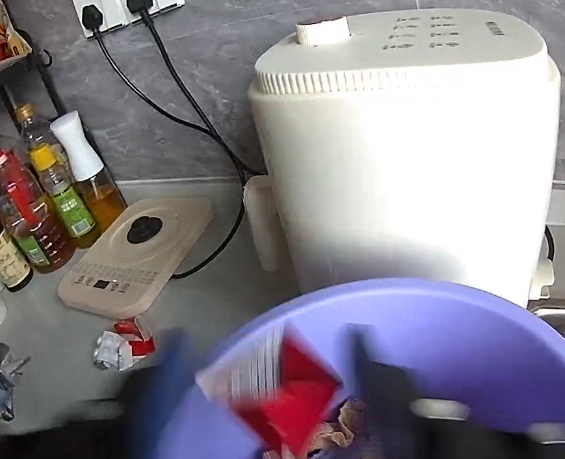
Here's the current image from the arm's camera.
Input: Measured from the camera, is the point at column 334, row 270 farther than the point at column 104, row 161? (yes/no)
Output: no
Input: How much distance separates the camera from the point at column 318, row 296 (cm)? Digits only.
Output: 19.3
Input: In this picture, how far from the camera is the point at column 33, row 357 (cm)? Digits only.
Output: 42.6
Input: If I'm looking through this camera, how far away is the point at column 189, row 157 (cm)? Digits only.
Output: 56.0
Input: i need the depth for the point at column 302, row 176
I need it in cm. Digits only.
Output: 23.4
Input: Say how far the point at column 334, row 270 is from the point at column 302, row 176. I need it in cm. Digits only.
Output: 7.0
